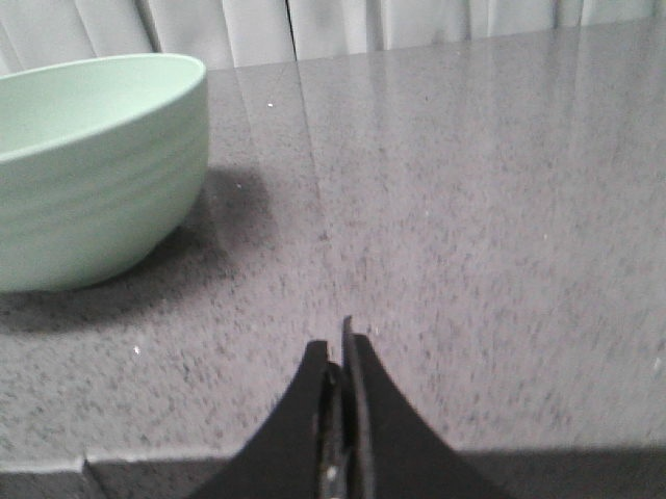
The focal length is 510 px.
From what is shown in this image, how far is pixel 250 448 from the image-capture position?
0.240 feet

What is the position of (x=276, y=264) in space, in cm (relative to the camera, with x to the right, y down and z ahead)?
(-3.1, 1.5, 29.3)

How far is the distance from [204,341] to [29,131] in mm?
228

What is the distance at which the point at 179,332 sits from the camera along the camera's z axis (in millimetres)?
253

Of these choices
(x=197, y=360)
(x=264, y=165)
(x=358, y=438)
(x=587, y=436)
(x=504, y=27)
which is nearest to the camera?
(x=358, y=438)

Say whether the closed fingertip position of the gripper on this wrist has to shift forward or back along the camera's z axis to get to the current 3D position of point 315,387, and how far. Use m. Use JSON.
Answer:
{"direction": "back", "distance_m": 0.026}

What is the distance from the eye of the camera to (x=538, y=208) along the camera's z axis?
31.1 centimetres

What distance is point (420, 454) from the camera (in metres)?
0.070

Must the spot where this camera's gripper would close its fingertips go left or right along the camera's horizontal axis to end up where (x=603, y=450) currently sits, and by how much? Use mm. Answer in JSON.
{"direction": "right", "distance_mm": 90}

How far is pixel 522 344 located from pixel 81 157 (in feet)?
0.666

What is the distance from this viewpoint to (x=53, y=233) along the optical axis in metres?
0.234

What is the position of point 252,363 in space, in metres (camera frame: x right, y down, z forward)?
(-0.035, 0.056, 0.229)

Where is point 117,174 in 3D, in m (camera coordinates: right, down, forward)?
(-0.096, -0.029, 0.233)

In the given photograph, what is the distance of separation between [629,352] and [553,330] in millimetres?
29

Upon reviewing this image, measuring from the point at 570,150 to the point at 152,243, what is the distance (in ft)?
0.969

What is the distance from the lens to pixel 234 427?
0.201 meters

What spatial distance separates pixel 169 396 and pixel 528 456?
0.143 meters

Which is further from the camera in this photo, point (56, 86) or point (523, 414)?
point (56, 86)

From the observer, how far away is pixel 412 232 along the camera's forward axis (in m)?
0.305

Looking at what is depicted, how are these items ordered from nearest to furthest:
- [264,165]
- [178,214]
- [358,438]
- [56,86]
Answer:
[358,438]
[178,214]
[56,86]
[264,165]

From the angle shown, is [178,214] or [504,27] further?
[504,27]

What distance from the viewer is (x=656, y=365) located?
20.2cm

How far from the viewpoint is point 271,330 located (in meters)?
0.246

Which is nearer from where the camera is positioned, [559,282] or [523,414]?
[523,414]

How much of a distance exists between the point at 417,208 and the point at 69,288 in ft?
0.686

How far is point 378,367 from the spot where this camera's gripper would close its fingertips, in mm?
21

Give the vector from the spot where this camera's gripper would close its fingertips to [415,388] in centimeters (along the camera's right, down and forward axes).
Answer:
(3.1, 2.9, 9.0)
